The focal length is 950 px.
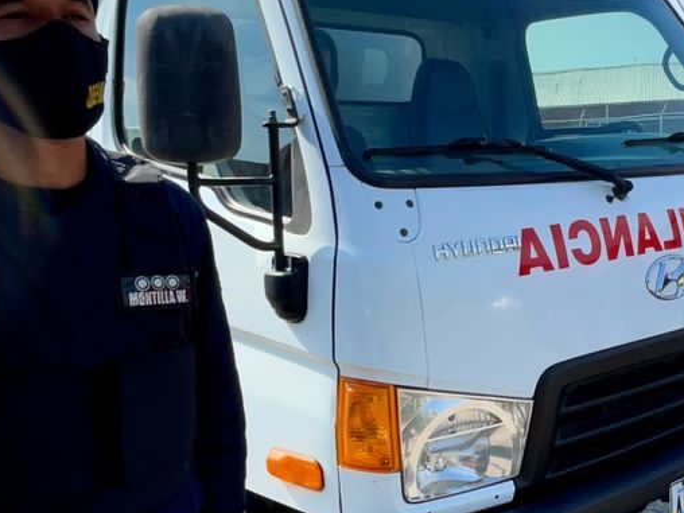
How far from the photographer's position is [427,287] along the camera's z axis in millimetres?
2188

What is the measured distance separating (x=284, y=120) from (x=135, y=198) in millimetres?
811

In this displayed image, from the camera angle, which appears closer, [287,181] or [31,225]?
[31,225]

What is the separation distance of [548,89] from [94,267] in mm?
1932

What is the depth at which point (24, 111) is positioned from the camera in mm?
1597

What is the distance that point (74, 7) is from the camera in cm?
167

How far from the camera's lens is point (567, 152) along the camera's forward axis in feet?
9.02

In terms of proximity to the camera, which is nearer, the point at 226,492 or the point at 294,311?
the point at 226,492

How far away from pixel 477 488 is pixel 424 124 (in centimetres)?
99

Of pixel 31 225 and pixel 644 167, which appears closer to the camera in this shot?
pixel 31 225

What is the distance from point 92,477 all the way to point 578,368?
1.25 m

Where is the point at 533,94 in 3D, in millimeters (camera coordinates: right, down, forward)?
(627, -530, 3037)

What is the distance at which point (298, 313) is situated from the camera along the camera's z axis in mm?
2279

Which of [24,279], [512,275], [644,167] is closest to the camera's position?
[24,279]

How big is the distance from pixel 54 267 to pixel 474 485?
3.86 ft

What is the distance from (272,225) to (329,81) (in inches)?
15.8

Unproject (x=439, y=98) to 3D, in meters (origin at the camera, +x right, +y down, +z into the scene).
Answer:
(0.29, -0.46, 2.76)

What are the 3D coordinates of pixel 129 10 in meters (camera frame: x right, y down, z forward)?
(-0.65, -0.78, 3.18)

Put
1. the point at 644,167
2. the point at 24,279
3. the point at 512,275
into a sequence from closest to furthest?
the point at 24,279 → the point at 512,275 → the point at 644,167

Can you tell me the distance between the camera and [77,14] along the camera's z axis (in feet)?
5.50

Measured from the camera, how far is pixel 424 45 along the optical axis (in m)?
2.86

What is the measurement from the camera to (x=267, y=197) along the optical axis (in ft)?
8.19

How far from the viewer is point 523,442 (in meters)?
2.31
